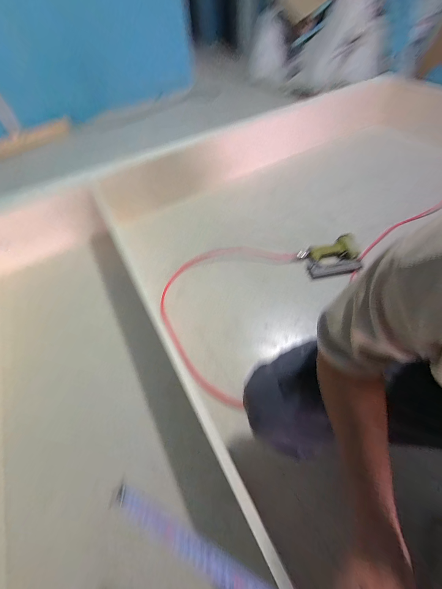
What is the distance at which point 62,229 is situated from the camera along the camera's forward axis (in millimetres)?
1094

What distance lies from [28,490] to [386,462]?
0.89 metres

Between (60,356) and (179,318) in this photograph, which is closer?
(179,318)

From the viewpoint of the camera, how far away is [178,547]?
305mm

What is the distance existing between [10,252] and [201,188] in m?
0.88

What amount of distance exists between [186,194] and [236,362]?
859mm

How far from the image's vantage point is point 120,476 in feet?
2.62

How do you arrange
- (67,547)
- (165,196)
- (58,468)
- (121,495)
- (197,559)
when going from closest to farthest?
(197,559) < (121,495) < (67,547) < (58,468) < (165,196)

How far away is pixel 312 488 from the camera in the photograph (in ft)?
1.97

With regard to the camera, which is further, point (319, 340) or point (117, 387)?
point (117, 387)

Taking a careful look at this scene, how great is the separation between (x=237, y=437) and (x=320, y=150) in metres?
1.43

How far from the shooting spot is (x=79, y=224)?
3.667ft

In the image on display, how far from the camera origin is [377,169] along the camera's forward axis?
1.37 metres

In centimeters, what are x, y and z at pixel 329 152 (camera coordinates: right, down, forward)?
(58.7, -77.0, 132.7)

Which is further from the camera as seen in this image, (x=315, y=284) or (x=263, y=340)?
(x=315, y=284)

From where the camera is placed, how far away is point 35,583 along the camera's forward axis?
0.55 meters

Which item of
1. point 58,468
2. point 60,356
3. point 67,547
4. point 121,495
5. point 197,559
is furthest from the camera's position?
point 60,356

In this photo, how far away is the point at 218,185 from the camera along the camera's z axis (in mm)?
1272

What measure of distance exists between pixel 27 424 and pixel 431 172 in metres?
2.19

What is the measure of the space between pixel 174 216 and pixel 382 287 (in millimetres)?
1086

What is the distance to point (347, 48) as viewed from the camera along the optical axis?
195.4 cm

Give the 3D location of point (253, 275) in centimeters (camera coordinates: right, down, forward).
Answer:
(13.6, -7.8, 100.8)

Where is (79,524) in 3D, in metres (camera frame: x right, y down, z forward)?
(-0.370, 0.601, 0.638)
